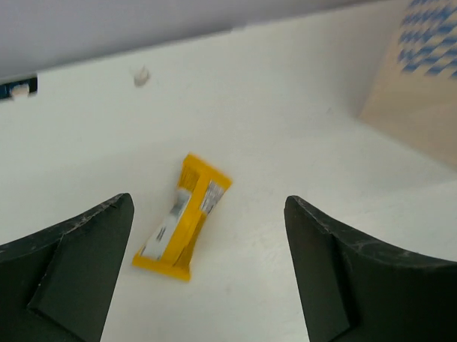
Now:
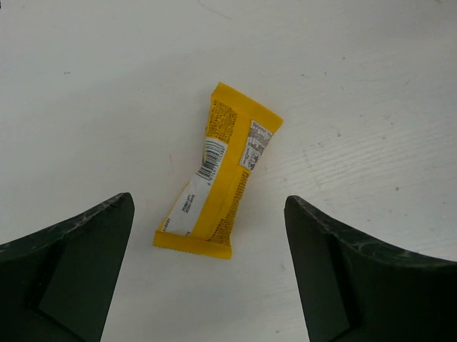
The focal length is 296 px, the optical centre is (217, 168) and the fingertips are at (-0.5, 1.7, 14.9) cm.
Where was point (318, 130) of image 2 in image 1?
[256, 190]
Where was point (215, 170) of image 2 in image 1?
[182, 211]
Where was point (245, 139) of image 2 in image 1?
[204, 191]
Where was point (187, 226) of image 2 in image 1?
[158, 251]
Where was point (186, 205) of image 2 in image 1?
[159, 235]
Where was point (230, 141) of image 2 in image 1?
[193, 192]
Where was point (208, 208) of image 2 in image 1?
[174, 239]
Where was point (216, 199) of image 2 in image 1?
[181, 233]
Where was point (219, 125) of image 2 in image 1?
[187, 180]
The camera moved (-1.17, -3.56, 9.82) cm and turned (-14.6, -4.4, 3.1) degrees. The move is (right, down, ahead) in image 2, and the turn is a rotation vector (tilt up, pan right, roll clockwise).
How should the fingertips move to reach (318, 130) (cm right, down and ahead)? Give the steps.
Match in image 1: (256, 190)
Lens distortion: small
With the camera's turn undone = (256, 190) rotated by (14.6, 4.4, -3.1) degrees = (279, 111)
Disparity in x = 279 - 318 = -39 px
Pixels from centre = 279 - 217 = 62 px
Depth = (focal length * move right - pixels from centre * move ahead) / disparity = (296 * (-1.17) - 62 * 9.82) / (-39) = (-346.32 - 608.84) / (-39) = -955.16 / (-39) = 24.5 cm
Right of the camera = (x - centre x) * depth / focal length = (318 - 217) * 24.5 / 296 = 8.4 cm
Down from the camera = (y - centre y) * depth / focal length = (130 - 168) * 24.5 / 296 = -3.1 cm
Offset = (right, down, depth) - fingertips = (8.4, -3.1, 24.5) - (-0.5, 1.7, 14.9) = (8.9, -4.8, 9.6) cm
Is that point where the fingertips would close? no
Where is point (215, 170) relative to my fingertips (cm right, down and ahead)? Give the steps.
Match in image 1: (182, 211)
Lens distortion: small
With the camera's turn undone = (182, 211) rotated by (14.6, 4.4, -3.1) degrees = (205, 136)
Disparity in y = 136 - 170 = -34 px
Pixels from centre = 136 - 168 = -32 px
Depth = (focal length * move down - pixels from centre * move ahead) / disparity = (296 * (-3.56) - (-32) * 9.82) / (-34) = (-1053.76 - (-314.24)) / (-34) = -739.52 / (-34) = 21.8 cm
Right of the camera = (x - centre x) * depth / focal length = (215 - 217) * 21.8 / 296 = -0.1 cm
Down from the camera = (y - centre y) * depth / focal length = (170 - 168) * 21.8 / 296 = 0.1 cm
Offset = (right, down, depth) - fingertips = (-0.1, 0.1, 21.8) - (-0.5, 1.7, 14.9) = (0.4, -1.6, 6.9) cm
Is that point where the fingertips would close? no
